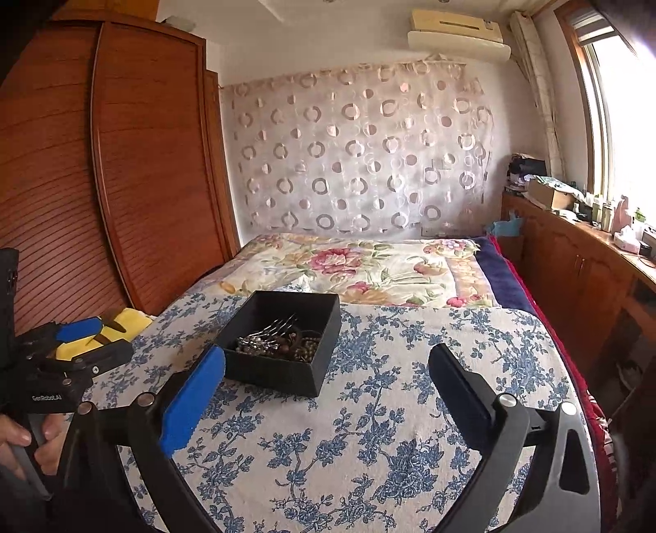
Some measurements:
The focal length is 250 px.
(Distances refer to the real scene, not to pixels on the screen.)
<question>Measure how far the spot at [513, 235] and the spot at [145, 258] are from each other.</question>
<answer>7.2 feet</answer>
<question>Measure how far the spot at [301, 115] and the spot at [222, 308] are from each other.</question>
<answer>6.5 feet</answer>
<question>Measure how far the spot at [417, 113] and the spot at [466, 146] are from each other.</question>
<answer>1.6 feet</answer>
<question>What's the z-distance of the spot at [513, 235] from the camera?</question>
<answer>4.7 feet</answer>
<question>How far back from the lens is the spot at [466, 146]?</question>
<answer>5.3 feet</answer>
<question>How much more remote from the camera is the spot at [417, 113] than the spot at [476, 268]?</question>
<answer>1.9 feet</answer>
